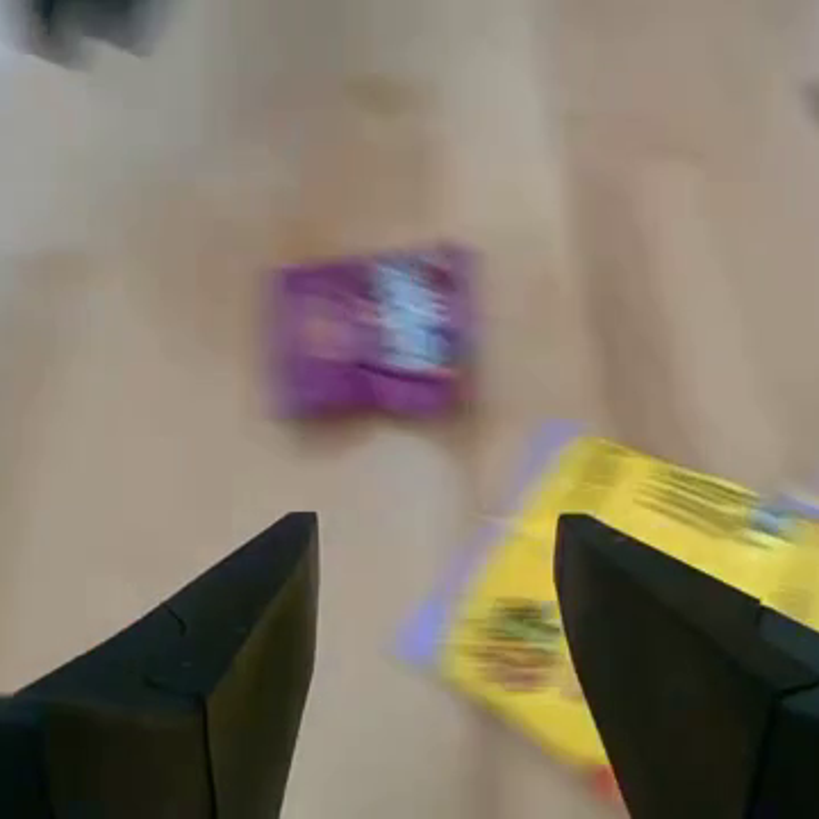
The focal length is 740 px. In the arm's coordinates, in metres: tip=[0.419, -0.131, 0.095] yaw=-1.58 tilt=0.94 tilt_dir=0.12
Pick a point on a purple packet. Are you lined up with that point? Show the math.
Purple packet: pixel (374, 310)
Where the gripper would land if it went straight down: (487, 694)
Gap right in the image ≈ -0.029 m
Gap up in the image ≈ 0.129 m
Image right, in the arm's axes = (cos(yaw), sin(yaw)) = (cos(-1.58), sin(-1.58)) = (-0.009, -1.000)
Image up, in the arm's axes = (-sin(yaw), cos(yaw)) = (1.000, -0.009)
Move = gap right * image right + gap up * image up = -0.029 * (-0.009, -1.000) + 0.129 * (1.000, -0.009) = (0.129, 0.028) m
Goal = tip + move = (0.419, -0.131) + (0.129, 0.028) = (0.548, -0.103) m
Distance to move = sqrt(0.129^2 + 0.028^2) = 0.132 m
Lined up (within 0.02 m)? 0.132 >= 0.02, so no
